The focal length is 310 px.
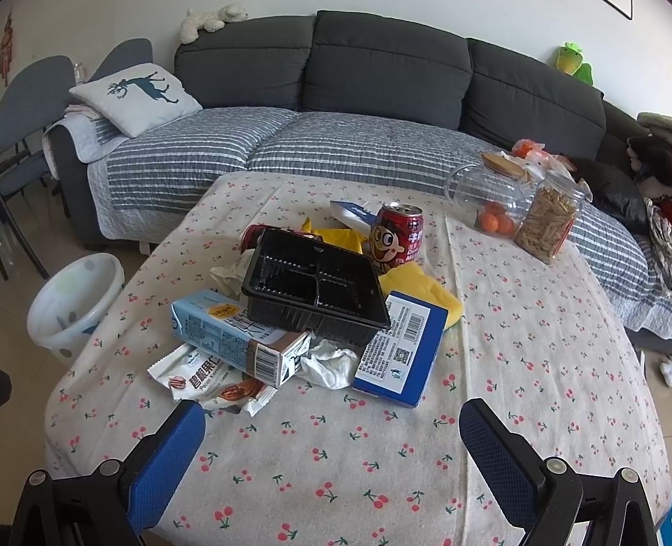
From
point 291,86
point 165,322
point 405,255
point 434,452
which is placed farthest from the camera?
point 291,86

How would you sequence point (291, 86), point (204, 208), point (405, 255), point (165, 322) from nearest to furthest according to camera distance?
point (165, 322) → point (405, 255) → point (204, 208) → point (291, 86)

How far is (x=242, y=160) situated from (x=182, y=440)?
65.7 centimetres

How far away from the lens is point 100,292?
430 millimetres

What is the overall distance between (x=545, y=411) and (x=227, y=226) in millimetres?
474

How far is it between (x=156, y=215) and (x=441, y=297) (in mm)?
758

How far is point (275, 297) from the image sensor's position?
0.213 m

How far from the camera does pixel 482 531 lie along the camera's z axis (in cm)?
14.5

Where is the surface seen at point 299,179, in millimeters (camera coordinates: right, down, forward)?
(-71, -184, 577)

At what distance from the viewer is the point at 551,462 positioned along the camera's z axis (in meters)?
0.057

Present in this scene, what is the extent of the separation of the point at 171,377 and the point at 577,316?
1.703 ft

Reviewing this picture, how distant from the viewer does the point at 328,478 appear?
185 mm

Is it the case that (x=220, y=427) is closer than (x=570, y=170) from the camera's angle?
Yes

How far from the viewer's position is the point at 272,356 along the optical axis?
208mm

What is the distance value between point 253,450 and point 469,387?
19.8 cm

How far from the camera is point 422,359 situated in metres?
0.238

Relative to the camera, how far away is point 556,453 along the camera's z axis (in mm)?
193

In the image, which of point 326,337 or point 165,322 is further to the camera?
point 165,322

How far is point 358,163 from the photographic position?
1.997 feet

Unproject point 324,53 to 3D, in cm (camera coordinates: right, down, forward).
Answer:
(-3.9, -81.7, 91.7)

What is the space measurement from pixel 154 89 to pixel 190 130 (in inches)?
11.79

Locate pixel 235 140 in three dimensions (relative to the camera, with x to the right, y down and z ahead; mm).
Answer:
(-236, -324, 661)

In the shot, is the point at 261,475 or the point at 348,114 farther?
the point at 348,114
